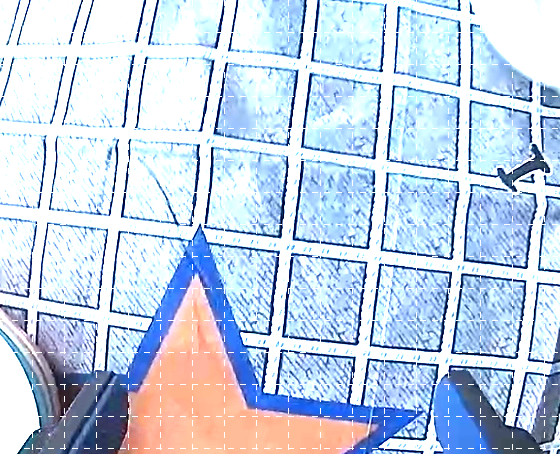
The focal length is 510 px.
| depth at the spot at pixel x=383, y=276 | 8.2 inches |
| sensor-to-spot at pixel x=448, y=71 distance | 8.5 inches |
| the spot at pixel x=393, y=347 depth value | 8.2 inches |
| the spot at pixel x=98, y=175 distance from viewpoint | 8.3 inches |
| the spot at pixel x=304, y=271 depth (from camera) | 8.3 inches |
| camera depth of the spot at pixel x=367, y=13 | 8.6 inches |
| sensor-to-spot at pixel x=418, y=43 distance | 8.5 inches |
